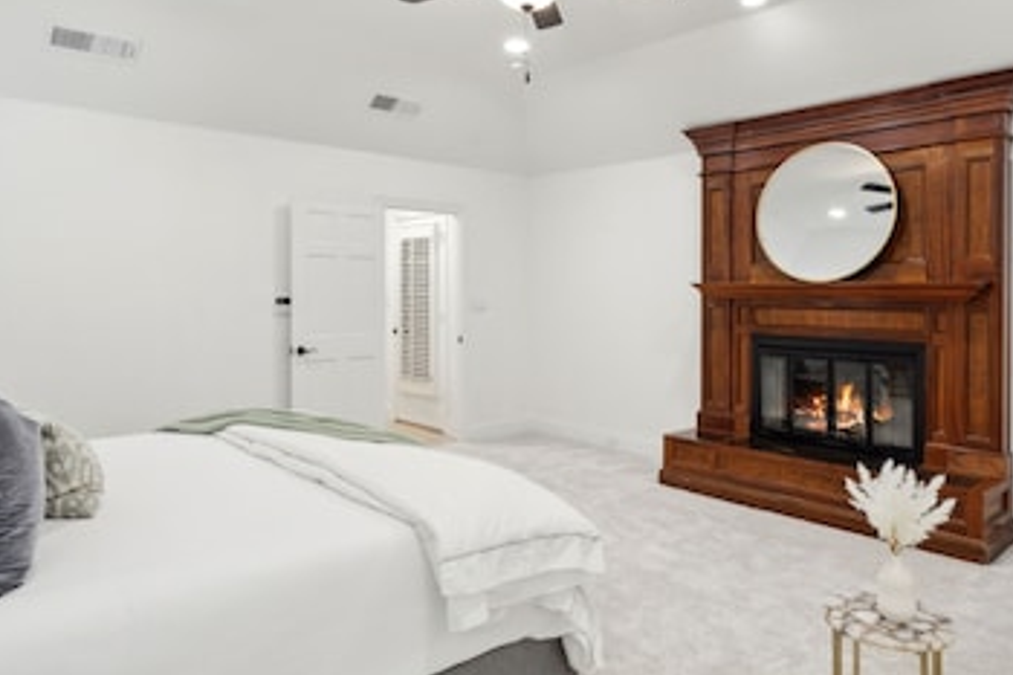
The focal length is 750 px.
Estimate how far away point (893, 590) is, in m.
1.861
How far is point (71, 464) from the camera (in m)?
2.002
